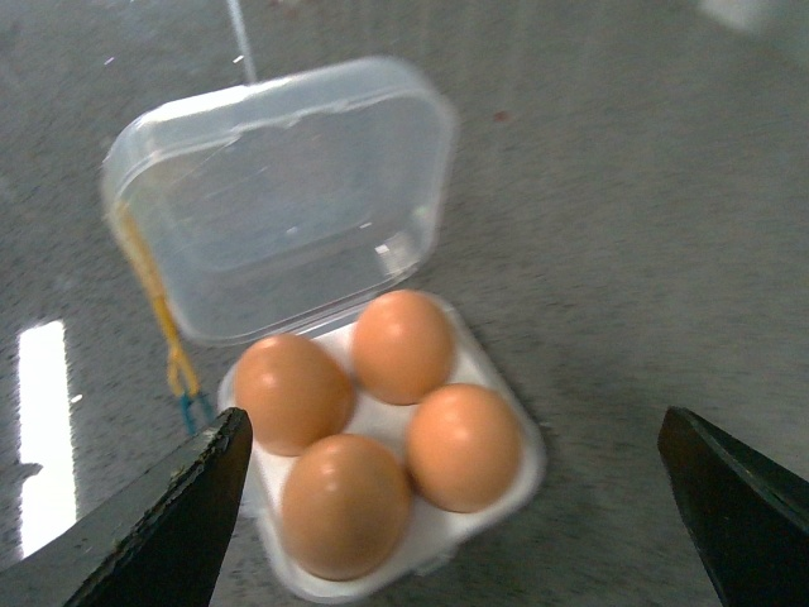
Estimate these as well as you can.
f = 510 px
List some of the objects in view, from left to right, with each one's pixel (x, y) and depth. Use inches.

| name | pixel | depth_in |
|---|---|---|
| brown egg | [293, 395] | 6.7 |
| brown egg | [346, 500] | 5.8 |
| brown egg | [403, 343] | 7.3 |
| clear plastic egg container | [434, 535] | 6.6 |
| brown egg | [464, 443] | 6.3 |

